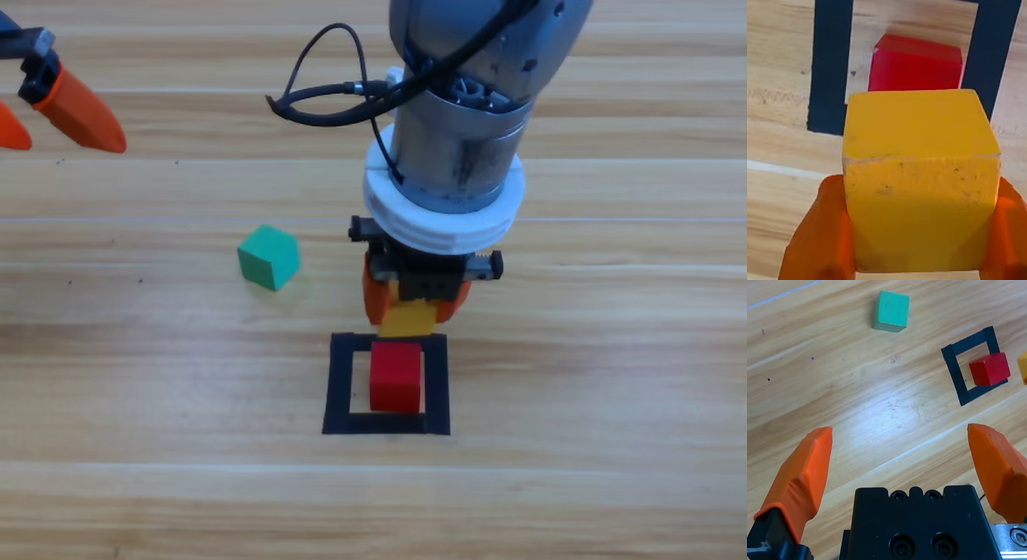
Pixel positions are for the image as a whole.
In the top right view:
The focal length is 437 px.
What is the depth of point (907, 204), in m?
0.114
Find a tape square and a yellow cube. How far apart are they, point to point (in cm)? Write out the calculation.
Tape square: at (829, 35), depth ~ 22.9 cm
Yellow cube: at (919, 178), depth ~ 11.0 cm
Offset in the image plane ~ 8.3 cm
Depth offset = 22.9 - 11.0 = 11.9 cm
Total distance = sqrt(offset in the image plane**2 + depth offset**2) = sqrt(8.3**2 + 11.9**2) = 14.5 cm
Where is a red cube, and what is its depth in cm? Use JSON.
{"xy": [915, 64], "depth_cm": 19.0}
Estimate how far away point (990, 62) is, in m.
0.226
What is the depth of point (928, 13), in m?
0.219
